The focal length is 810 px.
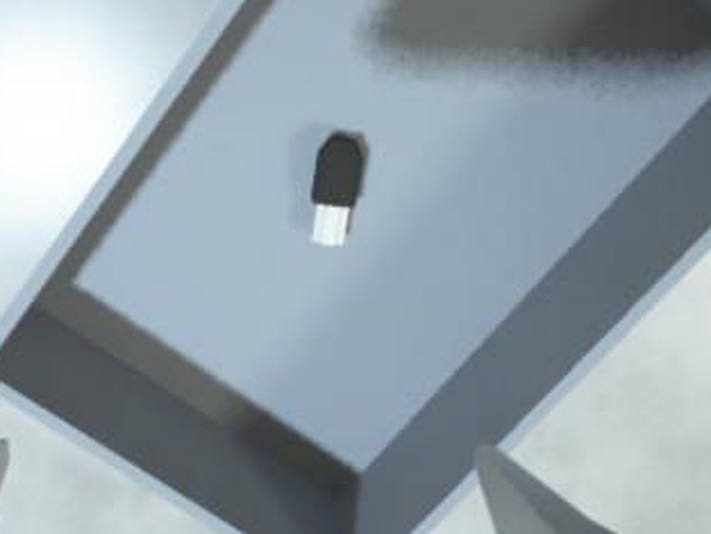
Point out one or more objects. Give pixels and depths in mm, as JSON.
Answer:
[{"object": "bin", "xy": [487, 219], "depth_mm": 317}, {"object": "plug", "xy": [335, 187], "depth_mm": 295}]

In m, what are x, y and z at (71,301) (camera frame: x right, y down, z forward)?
(-0.113, 0.014, 0.313)

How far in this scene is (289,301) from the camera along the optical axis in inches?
12.66

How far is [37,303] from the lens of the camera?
0.31 metres

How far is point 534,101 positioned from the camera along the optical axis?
30.3 centimetres

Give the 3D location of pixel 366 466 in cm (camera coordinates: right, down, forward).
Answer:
(0.4, 8.5, 35.2)

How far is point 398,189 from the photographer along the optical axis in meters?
0.31

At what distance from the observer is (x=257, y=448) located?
0.34 metres

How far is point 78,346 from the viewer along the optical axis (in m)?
0.31

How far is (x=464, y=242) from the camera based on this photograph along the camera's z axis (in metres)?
0.32

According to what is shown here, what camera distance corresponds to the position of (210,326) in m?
0.32
